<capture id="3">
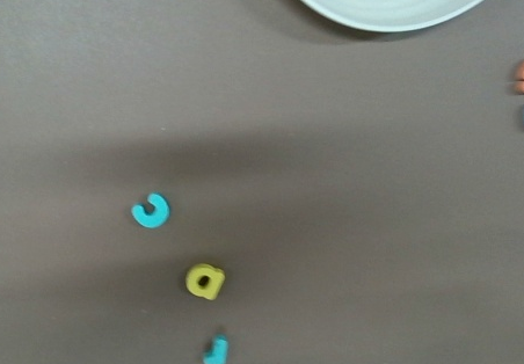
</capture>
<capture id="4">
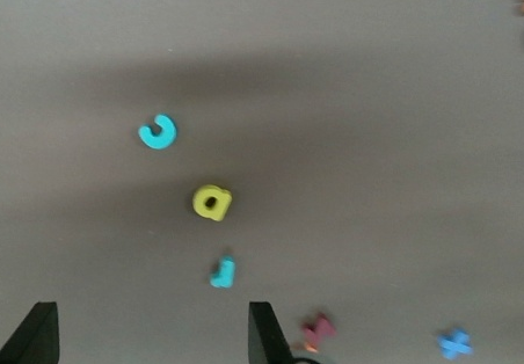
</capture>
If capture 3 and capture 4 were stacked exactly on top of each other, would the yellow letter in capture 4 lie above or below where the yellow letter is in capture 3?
above
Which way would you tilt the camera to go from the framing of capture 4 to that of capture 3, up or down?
up
